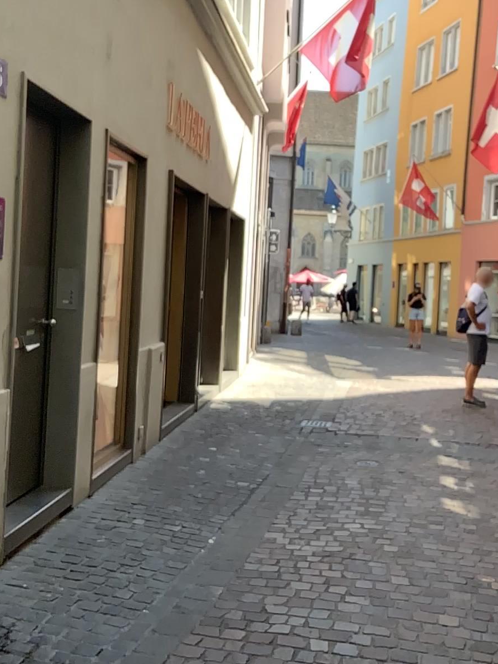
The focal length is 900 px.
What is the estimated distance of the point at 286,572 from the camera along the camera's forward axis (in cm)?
446

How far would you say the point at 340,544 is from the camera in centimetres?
499

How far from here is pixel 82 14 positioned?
4946 millimetres

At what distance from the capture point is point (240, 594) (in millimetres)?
4138

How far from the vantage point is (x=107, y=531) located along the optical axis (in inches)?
197

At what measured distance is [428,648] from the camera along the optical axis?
363cm

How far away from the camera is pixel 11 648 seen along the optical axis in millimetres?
3449

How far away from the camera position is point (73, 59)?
4.88m

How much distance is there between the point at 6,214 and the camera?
13.6ft
